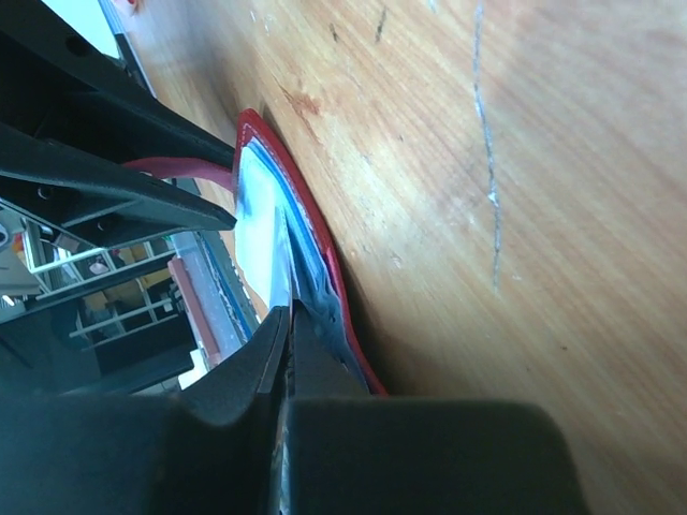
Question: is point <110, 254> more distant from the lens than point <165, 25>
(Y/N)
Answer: Y

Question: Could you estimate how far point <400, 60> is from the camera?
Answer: ~8.1 centimetres

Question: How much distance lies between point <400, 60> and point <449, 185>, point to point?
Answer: ~2.3 centimetres

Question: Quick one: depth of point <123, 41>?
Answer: ~49.0 centimetres

